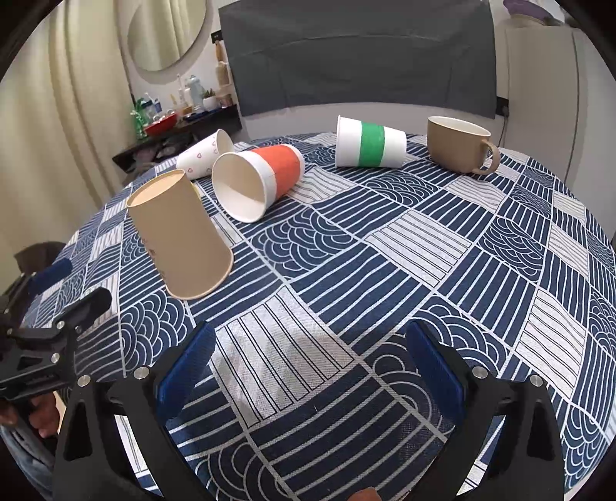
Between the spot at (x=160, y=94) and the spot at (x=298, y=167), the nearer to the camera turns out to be the spot at (x=298, y=167).
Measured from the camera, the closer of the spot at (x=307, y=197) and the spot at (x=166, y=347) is the spot at (x=166, y=347).
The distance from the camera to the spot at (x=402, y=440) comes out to 0.09 meters.
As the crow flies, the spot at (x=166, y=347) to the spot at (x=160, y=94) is 1.36 meters.
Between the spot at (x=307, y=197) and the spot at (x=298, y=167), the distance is 0.04 meters.
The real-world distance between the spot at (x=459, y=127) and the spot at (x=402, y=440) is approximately 0.41 meters.
